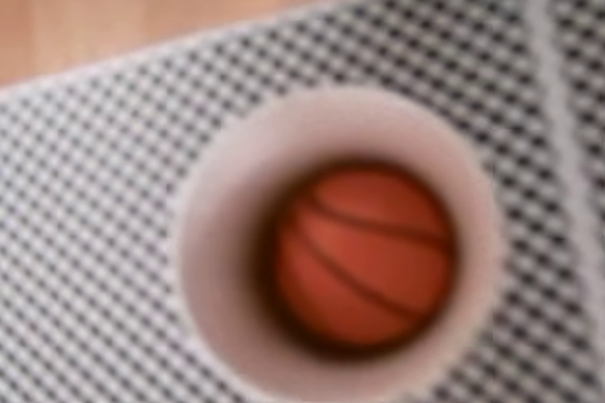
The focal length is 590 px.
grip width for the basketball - 0.069 m
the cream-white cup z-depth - 0.195 m
